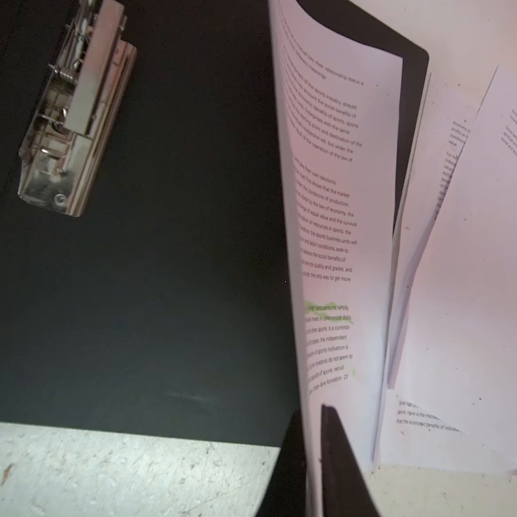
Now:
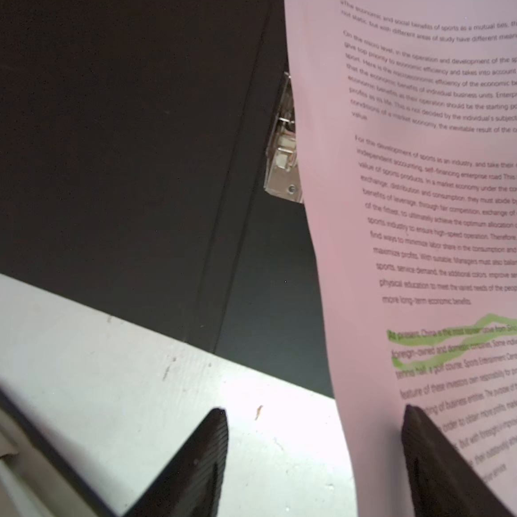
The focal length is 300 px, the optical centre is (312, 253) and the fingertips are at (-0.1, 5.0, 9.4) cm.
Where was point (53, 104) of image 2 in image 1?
out of view
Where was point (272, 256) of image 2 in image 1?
[31, 274]
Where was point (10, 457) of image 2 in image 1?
out of view
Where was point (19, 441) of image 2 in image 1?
out of view
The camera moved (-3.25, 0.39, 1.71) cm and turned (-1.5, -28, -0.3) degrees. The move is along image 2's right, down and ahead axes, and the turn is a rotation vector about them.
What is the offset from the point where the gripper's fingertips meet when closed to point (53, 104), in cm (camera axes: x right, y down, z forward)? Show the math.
Match in image 1: out of view, so can't triangulate
Depth by eye ≈ 21.6 cm
Right of the camera ≈ -18.7 cm
Down from the camera ≈ -10.1 cm
From the fingertips = (right, down, depth) − fingertips = (-18.7, -10.1, 21.6) − (-0.1, 5.0, 9.4) = (-18.6, -15.1, 12.2) cm
Is that point where the fingertips would close? no
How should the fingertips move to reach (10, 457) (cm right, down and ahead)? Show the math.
Match in image 1: out of view, so can't triangulate
Depth by eye ≈ 20.8 cm
Right of the camera ≈ -21.1 cm
Down from the camera ≈ 13.3 cm
From the fingertips = (right, down, depth) − fingertips = (-21.1, 13.3, 20.8) − (-0.1, 5.0, 9.4) = (-21.0, 8.3, 11.4) cm
Is that point where the fingertips would close? no
